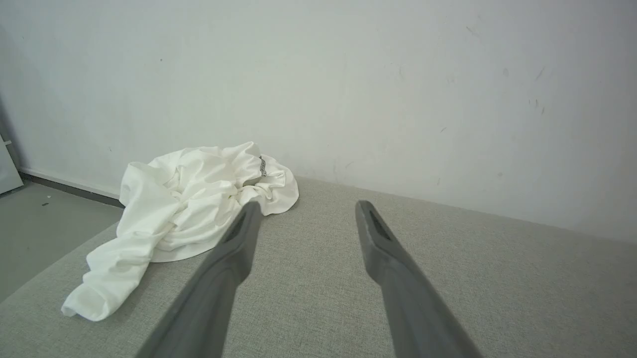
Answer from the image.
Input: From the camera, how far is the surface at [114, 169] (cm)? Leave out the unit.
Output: 93.3
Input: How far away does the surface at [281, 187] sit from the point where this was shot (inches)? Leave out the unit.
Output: 15.9
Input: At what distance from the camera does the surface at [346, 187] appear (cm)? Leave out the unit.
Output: 50.8
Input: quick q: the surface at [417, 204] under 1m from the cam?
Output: Yes.
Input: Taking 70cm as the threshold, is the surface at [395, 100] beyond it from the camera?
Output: No.
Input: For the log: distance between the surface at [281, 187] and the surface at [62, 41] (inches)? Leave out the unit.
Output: 37.4
